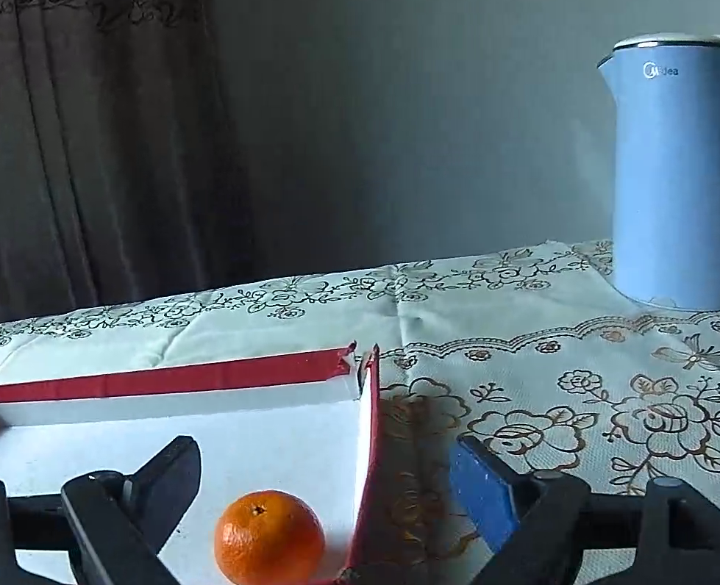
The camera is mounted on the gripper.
- est. distance the light-blue electric kettle at 699,170 to the small round orange tangerine at 270,538: 40.4 centimeters.
- est. distance the spot at pixel 490,29 to the shallow red cardboard tray at 156,387: 91.1 centimeters.
- est. distance the spot at pixel 537,403 to the spot at pixel 518,191: 77.8 centimeters.
- est. distance the spot at pixel 237,567 to the spot at pixel 599,472: 17.1 centimeters.
- est. distance the spot at pixel 95,91 to the spot at pixel 346,471: 92.1 centimeters.
- camera-to-shallow red cardboard tray at 156,387 distance: 33.9 centimeters.
- greater camera distance (the light-blue electric kettle at 699,170, the small round orange tangerine at 270,538): The light-blue electric kettle.
